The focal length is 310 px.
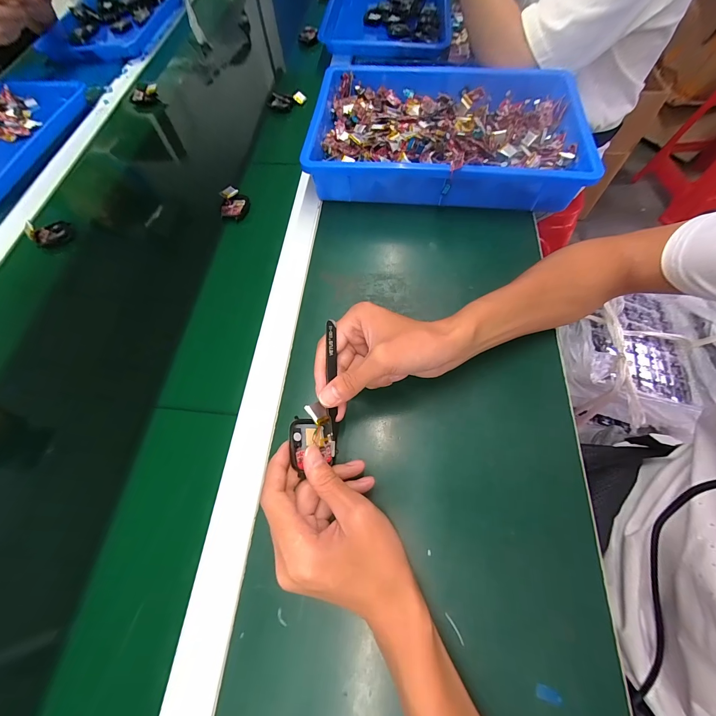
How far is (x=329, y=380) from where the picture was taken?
0.900ft

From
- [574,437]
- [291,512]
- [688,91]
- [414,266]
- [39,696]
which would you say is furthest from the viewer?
[688,91]

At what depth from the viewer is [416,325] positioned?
27.1 cm

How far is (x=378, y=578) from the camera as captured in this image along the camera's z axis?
208 mm

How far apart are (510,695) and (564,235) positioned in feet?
3.391

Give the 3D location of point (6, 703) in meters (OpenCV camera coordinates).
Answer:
(-0.506, 0.498, 0.447)

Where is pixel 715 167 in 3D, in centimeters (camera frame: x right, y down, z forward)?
(126.5, -67.2, 109.9)

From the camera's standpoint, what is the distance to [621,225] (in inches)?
52.69

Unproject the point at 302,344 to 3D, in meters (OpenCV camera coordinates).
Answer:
(-0.064, -0.016, 0.363)

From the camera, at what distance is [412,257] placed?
41.1 cm

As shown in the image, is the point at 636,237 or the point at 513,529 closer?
the point at 513,529

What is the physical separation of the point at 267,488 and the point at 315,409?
75mm

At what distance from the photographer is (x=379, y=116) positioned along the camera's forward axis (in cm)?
44.2

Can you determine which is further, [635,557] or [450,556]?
[635,557]

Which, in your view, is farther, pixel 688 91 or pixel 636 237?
pixel 688 91

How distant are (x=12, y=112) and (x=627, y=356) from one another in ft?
4.111

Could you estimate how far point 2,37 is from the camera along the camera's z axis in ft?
1.872

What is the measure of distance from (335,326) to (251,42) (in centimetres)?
167.3

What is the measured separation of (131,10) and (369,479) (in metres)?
1.174

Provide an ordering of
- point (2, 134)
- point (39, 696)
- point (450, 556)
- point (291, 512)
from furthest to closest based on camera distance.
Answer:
point (2, 134) > point (39, 696) > point (450, 556) > point (291, 512)

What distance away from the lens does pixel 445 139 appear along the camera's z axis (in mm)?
390

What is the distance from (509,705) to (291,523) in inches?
8.13

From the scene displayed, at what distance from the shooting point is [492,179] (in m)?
0.384
